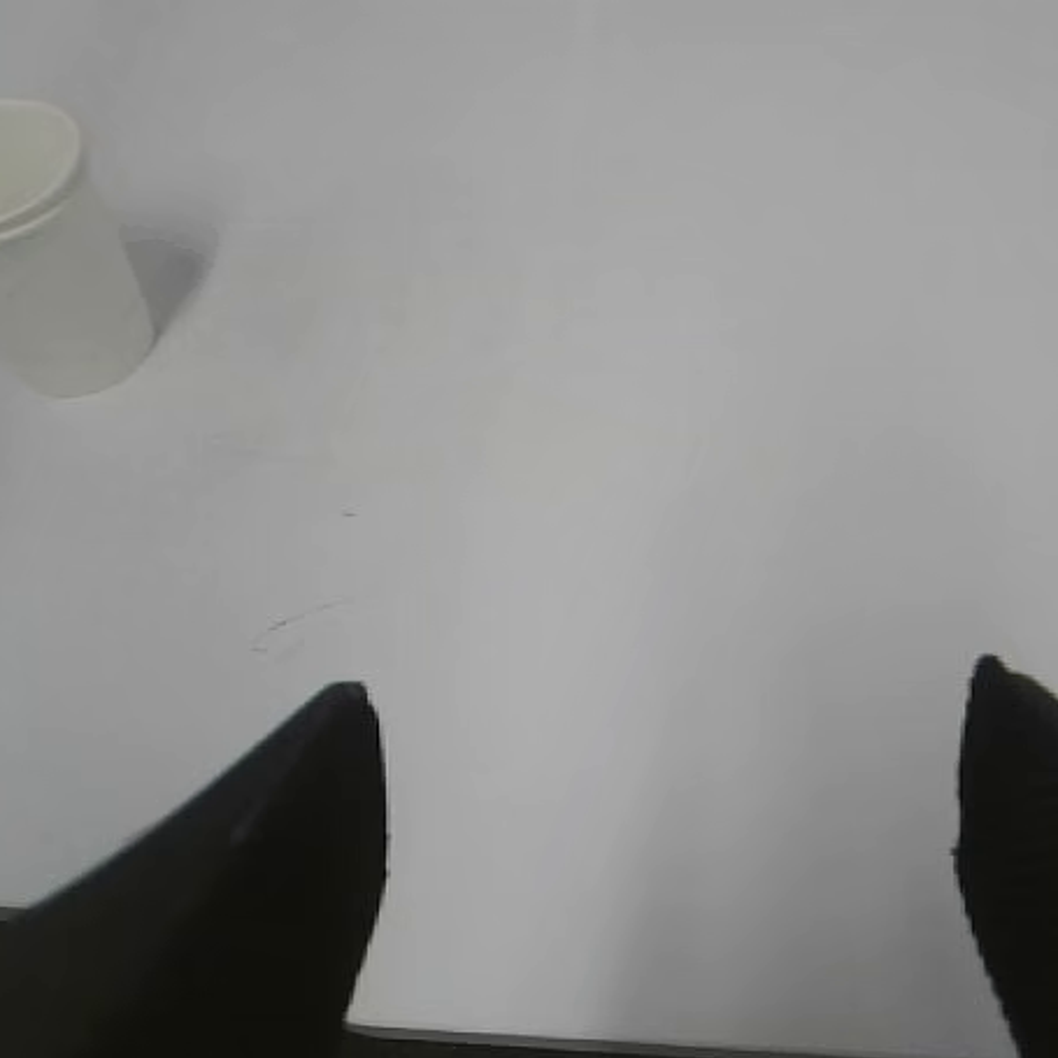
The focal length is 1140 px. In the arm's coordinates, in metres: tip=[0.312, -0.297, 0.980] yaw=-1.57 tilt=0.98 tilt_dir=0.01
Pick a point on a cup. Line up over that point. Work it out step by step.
Cup: pixel (29, 247)
Where the gripper would land: (674, 1045)
Error right in the image ≈ -0.213 m
Error up in the image ≈ 0.243 m
Image right, in the arm's axes = (cos(yaw), sin(yaw)) = (cos(-1.57), sin(-1.57)) = (0.001, -1.000)
Image up, in the arm's axes = (-sin(yaw), cos(yaw)) = (1.000, 0.001)
Move = error right × image right + error up × image up = -0.213 × (0.001, -1.000) + 0.243 × (1.000, 0.001) = (0.243, 0.213) m
Goal = tip + move = (0.312, -0.297) + (0.243, 0.213) = (0.555, -0.084) m
Length of the move = √(0.243² + 0.213²) = 0.323 m
Already lined up (within 0.02 m)? 0.323 ≥ 0.02, so no
